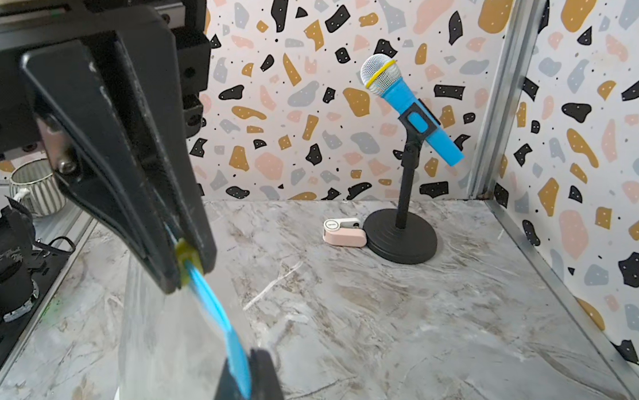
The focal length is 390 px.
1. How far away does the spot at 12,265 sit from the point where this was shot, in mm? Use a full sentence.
The depth of the spot at 12,265 is 447 millimeters.
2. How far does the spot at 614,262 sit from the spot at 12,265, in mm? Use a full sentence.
The spot at 614,262 lies at a distance from the spot at 12,265 of about 764 millimeters.
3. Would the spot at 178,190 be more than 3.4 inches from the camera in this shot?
Yep.
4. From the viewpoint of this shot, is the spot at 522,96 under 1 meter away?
Yep.
